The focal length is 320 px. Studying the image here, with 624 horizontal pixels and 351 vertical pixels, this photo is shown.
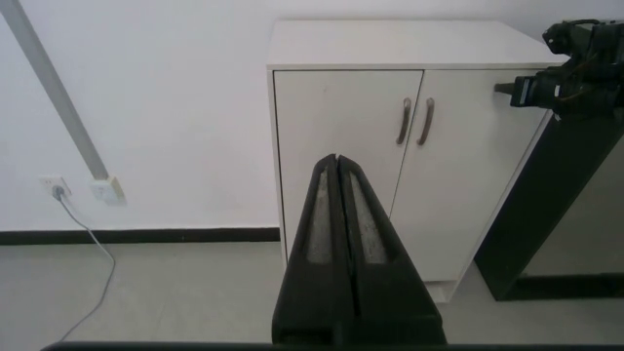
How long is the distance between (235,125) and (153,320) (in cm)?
73.2

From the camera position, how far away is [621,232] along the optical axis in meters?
0.921

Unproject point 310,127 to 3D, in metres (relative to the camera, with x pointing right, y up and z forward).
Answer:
(0.002, 0.104, 0.643)

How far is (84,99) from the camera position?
36.84 inches

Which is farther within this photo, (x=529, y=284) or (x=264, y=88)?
(x=529, y=284)

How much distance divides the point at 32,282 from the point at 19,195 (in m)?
0.333

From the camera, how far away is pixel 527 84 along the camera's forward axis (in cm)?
50.9

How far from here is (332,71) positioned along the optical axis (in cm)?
57.1

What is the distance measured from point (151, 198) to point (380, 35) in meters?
0.969

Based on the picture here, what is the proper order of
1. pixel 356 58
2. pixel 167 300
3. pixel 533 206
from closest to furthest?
1. pixel 356 58
2. pixel 533 206
3. pixel 167 300

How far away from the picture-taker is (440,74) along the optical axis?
59.3 centimetres

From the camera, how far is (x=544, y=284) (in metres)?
1.098

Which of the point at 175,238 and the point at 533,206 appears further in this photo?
the point at 175,238

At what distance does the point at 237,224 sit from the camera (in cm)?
129.3

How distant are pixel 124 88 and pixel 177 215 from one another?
52.4cm

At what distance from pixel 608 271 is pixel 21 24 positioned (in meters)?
1.866

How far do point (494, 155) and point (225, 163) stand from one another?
0.798m

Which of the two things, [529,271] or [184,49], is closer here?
[184,49]

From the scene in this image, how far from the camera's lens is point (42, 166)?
1.086 meters

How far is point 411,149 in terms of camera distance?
701mm

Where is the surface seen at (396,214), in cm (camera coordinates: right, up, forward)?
(22.3, -9.0, 82.5)

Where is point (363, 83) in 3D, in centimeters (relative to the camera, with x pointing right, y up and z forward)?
(9.9, 17.6, 59.0)

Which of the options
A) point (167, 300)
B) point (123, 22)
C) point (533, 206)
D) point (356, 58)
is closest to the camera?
point (356, 58)
